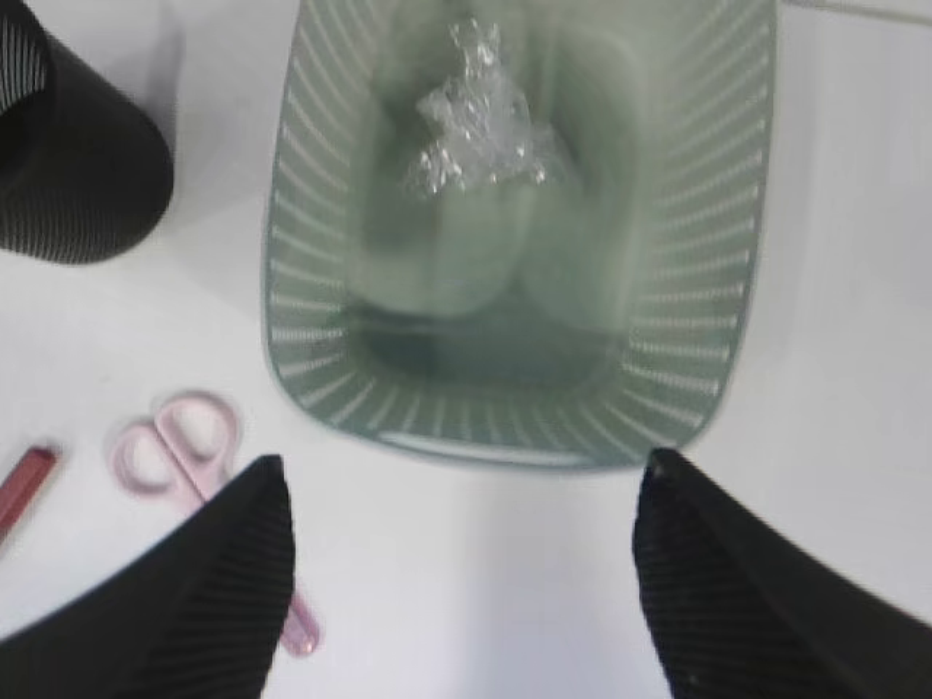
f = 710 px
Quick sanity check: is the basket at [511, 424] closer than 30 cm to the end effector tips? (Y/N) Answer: Y
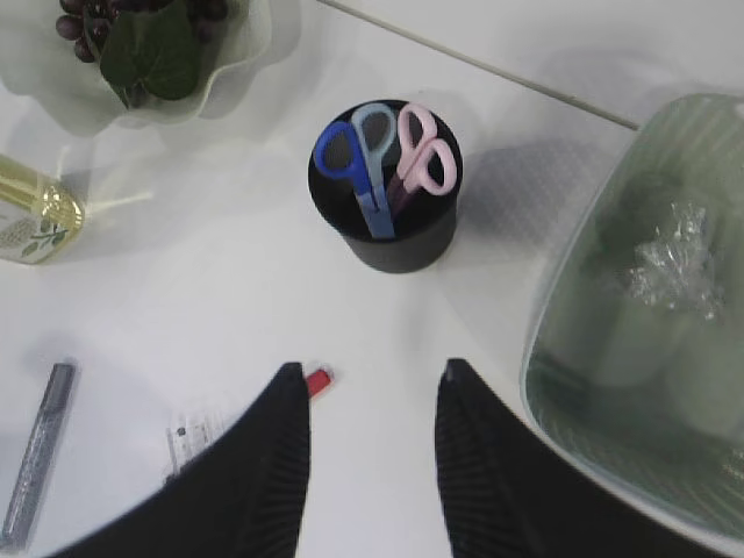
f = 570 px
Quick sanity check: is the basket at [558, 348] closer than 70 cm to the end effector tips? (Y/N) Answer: Y
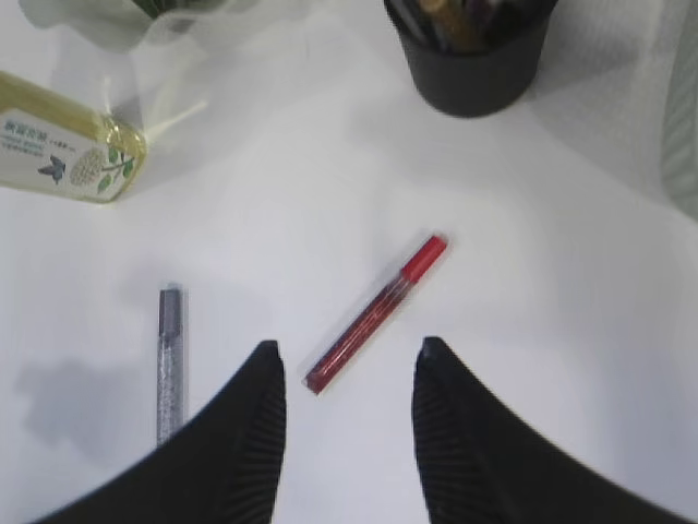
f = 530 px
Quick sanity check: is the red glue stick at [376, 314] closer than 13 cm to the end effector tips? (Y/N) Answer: N
